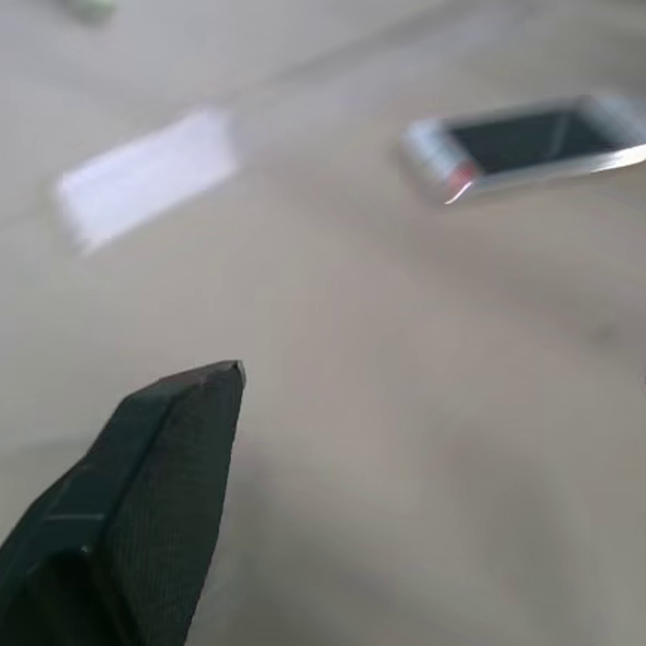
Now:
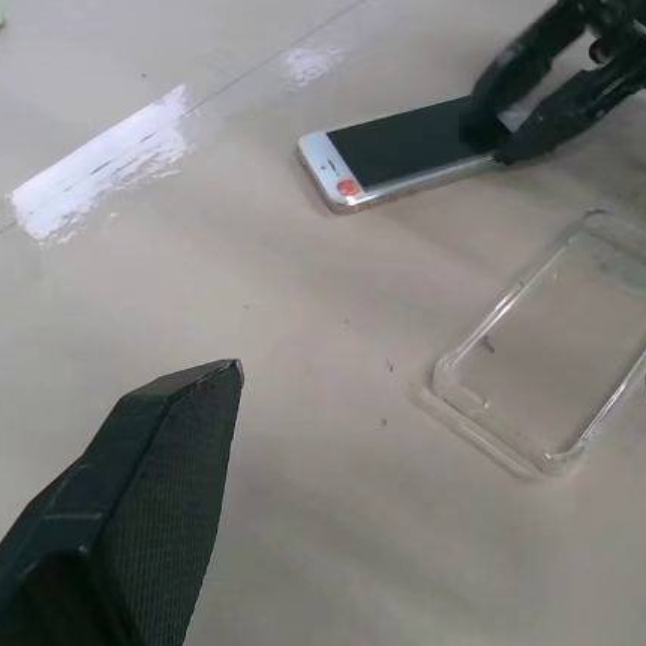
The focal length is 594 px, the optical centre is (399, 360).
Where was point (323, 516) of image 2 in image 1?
[417, 500]
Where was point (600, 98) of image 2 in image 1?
moved
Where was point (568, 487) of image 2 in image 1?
out of view
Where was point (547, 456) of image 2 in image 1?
out of view
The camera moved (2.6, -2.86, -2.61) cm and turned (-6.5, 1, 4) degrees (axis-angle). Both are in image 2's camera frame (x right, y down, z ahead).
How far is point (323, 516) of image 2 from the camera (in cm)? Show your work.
Match in image 1: (417, 500)
Lens distortion: small
Without the rotation = (417, 500) rotated by (6.5, -1, -4) degrees = (414, 429)
Disparity in x = 414 - 323 = 91 px
Pixels from centre = 414 - 399 = 15 px
Depth = (focal length * move right - pixels from centre * move ahead) / disparity = (594 * 2.6 - 15 * (-2.61)) / 91 = (1544.4 - (-39.15)) / 91 = 1583.55 / 91 = 17.4 cm
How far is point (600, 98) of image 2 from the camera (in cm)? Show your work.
Match in image 1: it moved, so can't triangulate
Depth by eye ~ 26.0 cm
